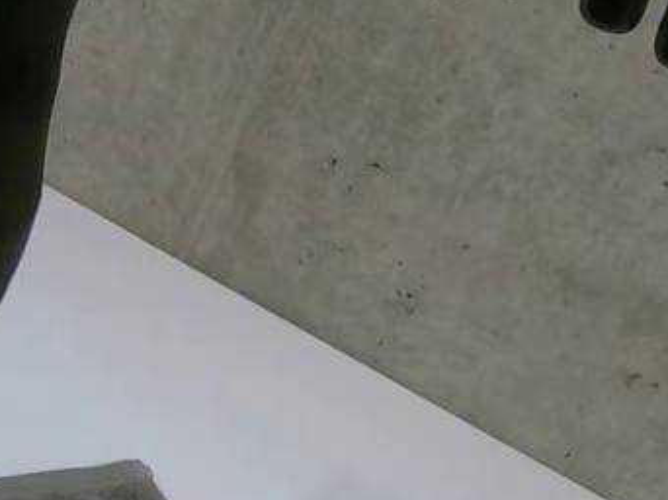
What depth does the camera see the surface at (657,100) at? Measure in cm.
58.9cm
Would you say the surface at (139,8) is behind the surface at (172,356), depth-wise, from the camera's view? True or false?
True
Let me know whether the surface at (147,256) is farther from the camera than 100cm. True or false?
False
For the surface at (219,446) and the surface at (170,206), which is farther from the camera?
The surface at (170,206)
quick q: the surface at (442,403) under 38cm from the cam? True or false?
False
